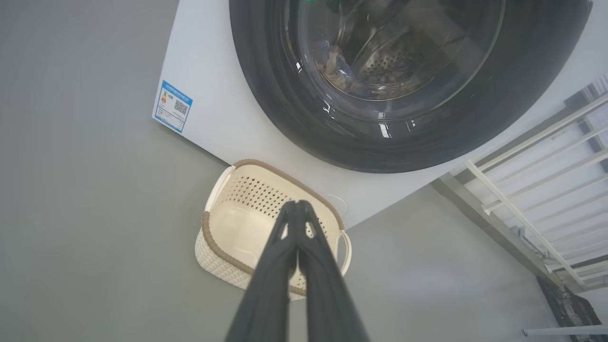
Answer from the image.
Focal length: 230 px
**Would the spot at x=277, y=154 be farther from the viewpoint than the spot at x=375, y=287? Answer yes or no.**
no

**Estimate how far from the lens the spot at x=173, y=241 is.**
407 mm

**At what distance from the camera does the spot at x=237, y=181 appear?**
471 mm

**which one is more distant the spot at x=318, y=73 or the spot at x=144, y=143**
the spot at x=144, y=143

**What depth would a depth sensor at the camera report for the spot at x=488, y=138?**
354 mm

**How far would I have to move to get from the spot at x=173, y=241 to the spot at x=237, y=181 in a straight line?**
156 mm

